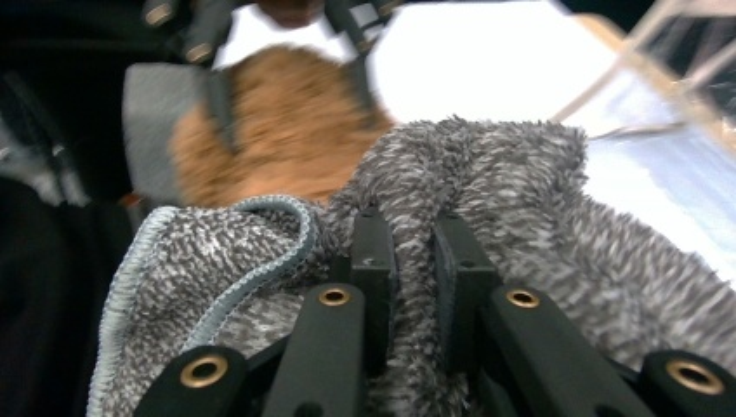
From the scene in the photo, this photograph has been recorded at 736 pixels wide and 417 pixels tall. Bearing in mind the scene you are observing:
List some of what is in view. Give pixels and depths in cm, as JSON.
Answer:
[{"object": "grey knitted garment", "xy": [521, 209], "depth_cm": 9.7}]

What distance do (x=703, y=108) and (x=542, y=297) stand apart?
484mm

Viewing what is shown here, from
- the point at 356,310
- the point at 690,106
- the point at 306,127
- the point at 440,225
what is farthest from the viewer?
the point at 690,106

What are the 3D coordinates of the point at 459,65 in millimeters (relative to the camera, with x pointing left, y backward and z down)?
(-108, -446, -170)

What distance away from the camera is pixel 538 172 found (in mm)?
107

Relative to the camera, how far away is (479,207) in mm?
103

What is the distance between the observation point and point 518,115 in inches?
15.55

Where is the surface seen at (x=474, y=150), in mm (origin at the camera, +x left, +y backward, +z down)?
(-35, -122, -19)

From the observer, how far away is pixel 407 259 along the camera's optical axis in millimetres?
89

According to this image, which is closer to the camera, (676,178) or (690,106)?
(676,178)

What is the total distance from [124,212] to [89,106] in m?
0.13

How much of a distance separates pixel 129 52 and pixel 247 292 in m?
0.38

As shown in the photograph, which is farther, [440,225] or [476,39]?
[476,39]

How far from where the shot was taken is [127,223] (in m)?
0.37

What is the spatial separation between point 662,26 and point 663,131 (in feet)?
0.63

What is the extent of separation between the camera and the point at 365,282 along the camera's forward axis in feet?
0.24

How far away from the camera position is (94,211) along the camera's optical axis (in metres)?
0.37

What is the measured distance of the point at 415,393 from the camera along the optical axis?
0.237ft
